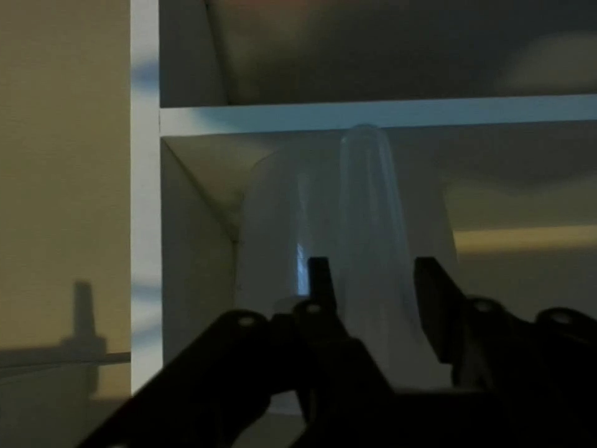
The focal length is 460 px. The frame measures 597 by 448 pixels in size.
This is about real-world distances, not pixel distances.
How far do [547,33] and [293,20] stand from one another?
0.266 metres

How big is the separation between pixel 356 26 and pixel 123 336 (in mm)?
451

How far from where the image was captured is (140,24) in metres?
0.217

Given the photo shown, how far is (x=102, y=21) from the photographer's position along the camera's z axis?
0.624 metres

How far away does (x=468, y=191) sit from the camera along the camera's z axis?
33.3 cm

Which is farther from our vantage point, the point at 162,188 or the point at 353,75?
the point at 353,75

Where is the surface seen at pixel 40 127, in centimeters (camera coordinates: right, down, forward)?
(-34.5, -12.9, 60.6)

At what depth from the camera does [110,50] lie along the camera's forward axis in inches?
24.43

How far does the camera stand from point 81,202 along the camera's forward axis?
59.3 centimetres

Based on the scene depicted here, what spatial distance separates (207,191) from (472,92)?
0.474 metres

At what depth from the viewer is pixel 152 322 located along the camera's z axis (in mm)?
188

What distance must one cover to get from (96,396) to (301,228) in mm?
458

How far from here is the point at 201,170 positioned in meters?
0.243

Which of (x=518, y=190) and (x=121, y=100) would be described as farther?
(x=121, y=100)

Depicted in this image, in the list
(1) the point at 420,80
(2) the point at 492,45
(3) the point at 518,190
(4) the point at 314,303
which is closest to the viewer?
(4) the point at 314,303

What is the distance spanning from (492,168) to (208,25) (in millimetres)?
284

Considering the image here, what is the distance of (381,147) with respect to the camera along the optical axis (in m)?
0.203

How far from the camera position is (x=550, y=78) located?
1.905 ft

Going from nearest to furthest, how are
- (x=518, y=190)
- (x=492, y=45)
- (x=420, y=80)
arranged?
(x=518, y=190)
(x=492, y=45)
(x=420, y=80)

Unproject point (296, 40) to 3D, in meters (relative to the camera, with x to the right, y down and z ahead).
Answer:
(-0.002, -0.187, 0.465)

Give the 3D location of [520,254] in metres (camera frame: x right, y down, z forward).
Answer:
(0.276, 0.038, 0.571)

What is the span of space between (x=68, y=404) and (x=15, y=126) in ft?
1.219

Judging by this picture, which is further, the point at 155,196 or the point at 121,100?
the point at 121,100
